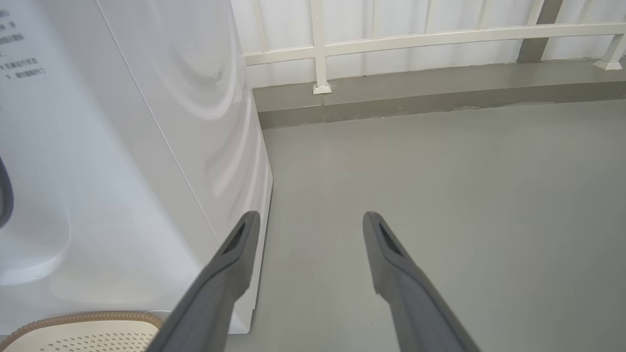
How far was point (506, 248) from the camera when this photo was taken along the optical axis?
0.57 metres

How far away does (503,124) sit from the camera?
0.98 metres

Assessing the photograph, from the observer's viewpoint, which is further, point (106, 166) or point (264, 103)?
point (264, 103)

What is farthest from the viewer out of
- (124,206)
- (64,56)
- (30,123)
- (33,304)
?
(33,304)

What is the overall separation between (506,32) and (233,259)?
1.37 meters

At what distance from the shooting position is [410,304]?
67 mm

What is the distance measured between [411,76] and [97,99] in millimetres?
1272

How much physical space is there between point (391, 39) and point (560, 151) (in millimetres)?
706

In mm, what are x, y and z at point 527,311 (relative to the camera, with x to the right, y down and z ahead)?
(394, 248, 459)

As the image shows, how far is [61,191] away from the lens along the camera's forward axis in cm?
22.2

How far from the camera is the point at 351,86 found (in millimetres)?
1202

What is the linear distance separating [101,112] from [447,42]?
1.23 meters

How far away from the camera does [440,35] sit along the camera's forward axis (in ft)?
3.54

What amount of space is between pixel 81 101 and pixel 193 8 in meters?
0.25

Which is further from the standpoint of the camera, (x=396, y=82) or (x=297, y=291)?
(x=396, y=82)

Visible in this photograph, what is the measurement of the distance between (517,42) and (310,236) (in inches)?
52.87

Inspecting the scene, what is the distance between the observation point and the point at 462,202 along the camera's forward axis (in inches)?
27.24

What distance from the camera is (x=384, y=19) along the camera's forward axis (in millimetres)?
1097

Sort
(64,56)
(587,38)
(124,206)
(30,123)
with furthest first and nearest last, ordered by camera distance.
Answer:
(587,38)
(124,206)
(30,123)
(64,56)

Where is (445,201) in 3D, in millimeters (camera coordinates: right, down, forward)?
(350, 69, 700)

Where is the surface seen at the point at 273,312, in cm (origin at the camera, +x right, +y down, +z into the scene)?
(-8.1, 27.3, 49.7)

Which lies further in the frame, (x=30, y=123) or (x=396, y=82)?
(x=396, y=82)

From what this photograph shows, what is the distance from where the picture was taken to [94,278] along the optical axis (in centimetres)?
31.1
